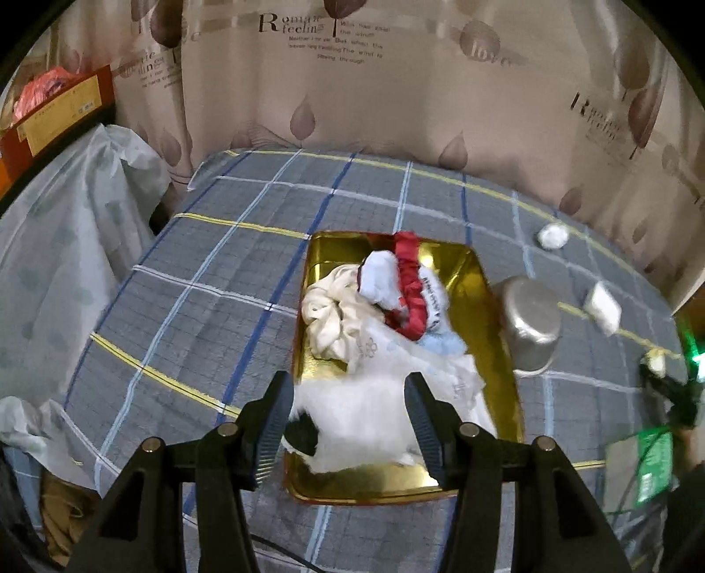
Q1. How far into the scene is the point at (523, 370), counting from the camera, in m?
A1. 0.238 m

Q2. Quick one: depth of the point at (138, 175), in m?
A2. 0.515 m

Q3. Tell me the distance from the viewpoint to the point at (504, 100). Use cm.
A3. 28.9 cm

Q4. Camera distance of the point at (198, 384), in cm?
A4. 20.8 cm

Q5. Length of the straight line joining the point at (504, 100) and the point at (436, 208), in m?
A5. 0.238 m

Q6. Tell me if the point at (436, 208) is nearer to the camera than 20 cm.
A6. No

